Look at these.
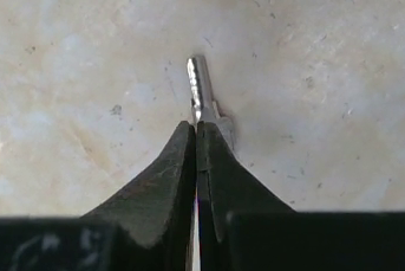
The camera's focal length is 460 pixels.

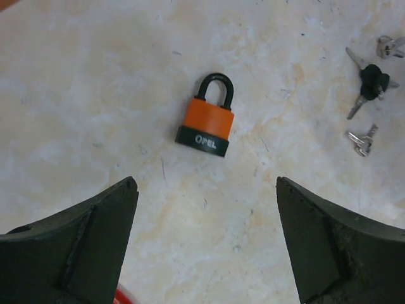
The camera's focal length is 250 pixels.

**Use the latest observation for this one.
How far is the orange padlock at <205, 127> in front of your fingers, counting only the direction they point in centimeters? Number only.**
7.2

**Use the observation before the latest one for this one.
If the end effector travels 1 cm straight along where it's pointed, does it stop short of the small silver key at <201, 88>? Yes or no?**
Yes.

